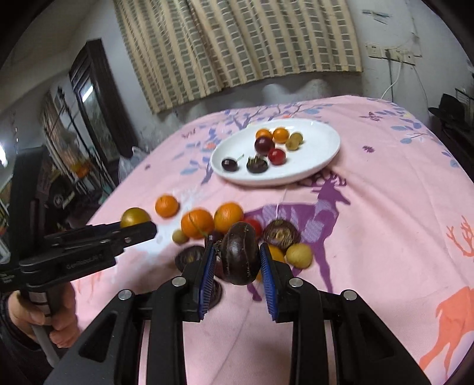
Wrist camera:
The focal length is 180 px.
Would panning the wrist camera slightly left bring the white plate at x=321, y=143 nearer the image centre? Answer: No
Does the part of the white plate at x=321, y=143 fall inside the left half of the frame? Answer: No
